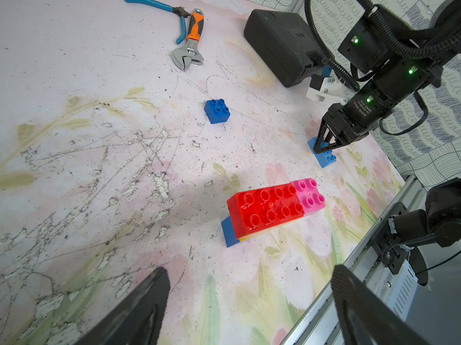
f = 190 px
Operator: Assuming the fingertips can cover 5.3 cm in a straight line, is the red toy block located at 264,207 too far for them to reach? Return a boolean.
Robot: True
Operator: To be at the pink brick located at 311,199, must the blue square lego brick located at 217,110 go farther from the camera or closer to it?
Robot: closer
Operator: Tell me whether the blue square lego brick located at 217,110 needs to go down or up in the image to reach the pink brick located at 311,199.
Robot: down
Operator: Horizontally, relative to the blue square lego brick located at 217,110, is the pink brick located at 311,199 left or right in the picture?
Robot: right
